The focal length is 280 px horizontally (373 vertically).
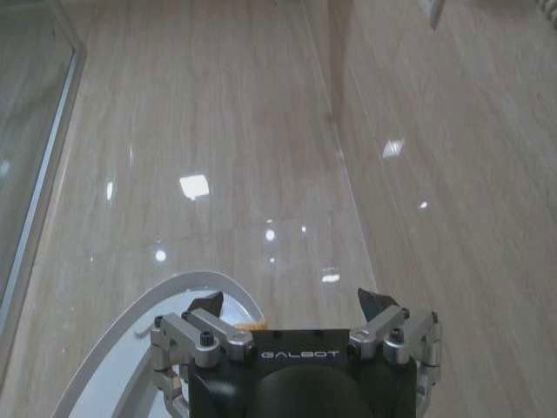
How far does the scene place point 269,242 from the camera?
2.901 feet

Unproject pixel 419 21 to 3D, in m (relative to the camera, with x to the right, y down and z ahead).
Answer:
(0.237, -0.244, 0.470)

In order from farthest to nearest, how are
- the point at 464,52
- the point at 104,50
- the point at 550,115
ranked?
the point at 104,50, the point at 464,52, the point at 550,115

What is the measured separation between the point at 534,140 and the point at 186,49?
1.300m

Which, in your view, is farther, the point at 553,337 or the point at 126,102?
the point at 126,102

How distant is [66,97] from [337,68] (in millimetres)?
1077

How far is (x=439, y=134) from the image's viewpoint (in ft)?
1.497

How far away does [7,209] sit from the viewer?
894 millimetres

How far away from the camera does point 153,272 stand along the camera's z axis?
2.864ft

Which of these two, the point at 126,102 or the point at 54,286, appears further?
the point at 126,102

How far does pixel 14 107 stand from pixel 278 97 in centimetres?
96.1

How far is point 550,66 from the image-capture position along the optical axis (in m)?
0.273

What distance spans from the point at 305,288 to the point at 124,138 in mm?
826

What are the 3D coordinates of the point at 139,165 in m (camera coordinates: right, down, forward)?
(-0.517, -0.135, 1.035)

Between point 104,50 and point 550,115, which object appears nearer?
point 550,115

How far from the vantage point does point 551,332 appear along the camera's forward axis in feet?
0.997

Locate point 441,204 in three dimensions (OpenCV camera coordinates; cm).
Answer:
(27.3, -1.2, 47.0)

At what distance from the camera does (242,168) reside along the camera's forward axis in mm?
1009

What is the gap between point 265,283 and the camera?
82.6cm

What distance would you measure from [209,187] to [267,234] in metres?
0.254

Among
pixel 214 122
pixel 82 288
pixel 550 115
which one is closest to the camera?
pixel 550 115

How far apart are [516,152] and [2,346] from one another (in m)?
1.177

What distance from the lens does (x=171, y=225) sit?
0.936 m
